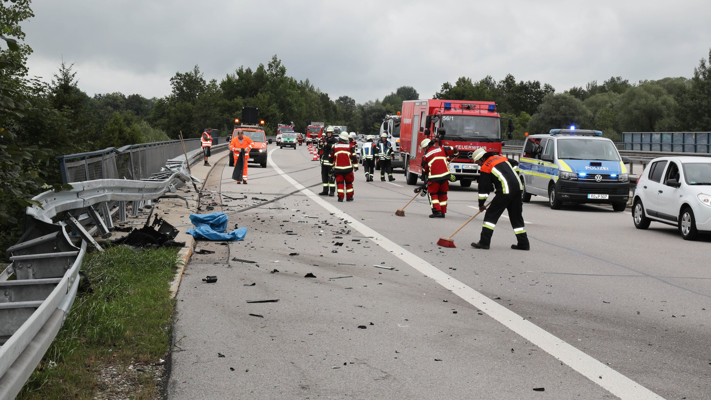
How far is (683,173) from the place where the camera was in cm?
1311

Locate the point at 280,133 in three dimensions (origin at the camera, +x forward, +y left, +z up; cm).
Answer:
(7244, 775, 684)

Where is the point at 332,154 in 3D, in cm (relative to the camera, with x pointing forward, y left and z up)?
(1889, 63, 124)

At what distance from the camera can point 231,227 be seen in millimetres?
12680

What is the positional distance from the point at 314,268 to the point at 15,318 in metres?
4.84

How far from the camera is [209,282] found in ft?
25.6

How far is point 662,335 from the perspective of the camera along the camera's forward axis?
5.88 metres

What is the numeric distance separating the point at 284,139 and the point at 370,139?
4343 centimetres

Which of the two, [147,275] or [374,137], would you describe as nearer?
[147,275]

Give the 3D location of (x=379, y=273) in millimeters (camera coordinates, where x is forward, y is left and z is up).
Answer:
(8625, -302, -904)

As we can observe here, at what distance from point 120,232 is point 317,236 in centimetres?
324

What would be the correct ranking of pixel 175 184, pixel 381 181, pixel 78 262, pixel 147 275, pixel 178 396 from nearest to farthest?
1. pixel 178 396
2. pixel 78 262
3. pixel 147 275
4. pixel 175 184
5. pixel 381 181

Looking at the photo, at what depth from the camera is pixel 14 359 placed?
11.1ft

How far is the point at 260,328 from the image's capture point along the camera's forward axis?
589cm

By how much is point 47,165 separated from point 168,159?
18.8 meters

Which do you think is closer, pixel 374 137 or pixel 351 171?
pixel 351 171

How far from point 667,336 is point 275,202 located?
507 inches

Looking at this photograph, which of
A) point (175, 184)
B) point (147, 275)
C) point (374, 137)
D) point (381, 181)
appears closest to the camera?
point (147, 275)

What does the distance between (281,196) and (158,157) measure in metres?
5.13

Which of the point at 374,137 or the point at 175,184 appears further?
the point at 374,137

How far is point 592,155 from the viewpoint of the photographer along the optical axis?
18.5 m

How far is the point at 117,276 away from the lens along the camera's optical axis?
24.0 feet

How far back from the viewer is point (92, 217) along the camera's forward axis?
9.48 m
